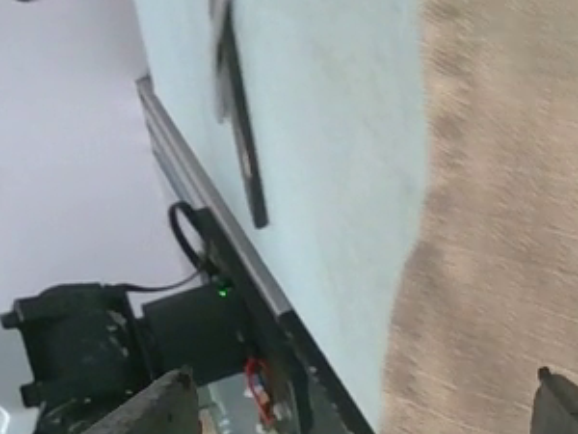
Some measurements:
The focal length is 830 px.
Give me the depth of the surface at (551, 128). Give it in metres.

0.158 m.

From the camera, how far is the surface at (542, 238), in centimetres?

16.0 cm.

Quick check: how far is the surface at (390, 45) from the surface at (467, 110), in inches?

2.4 in.

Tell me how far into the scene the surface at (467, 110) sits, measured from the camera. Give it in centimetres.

18.0 cm.

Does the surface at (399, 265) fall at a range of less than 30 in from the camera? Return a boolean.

True

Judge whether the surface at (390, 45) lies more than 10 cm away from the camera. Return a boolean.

True

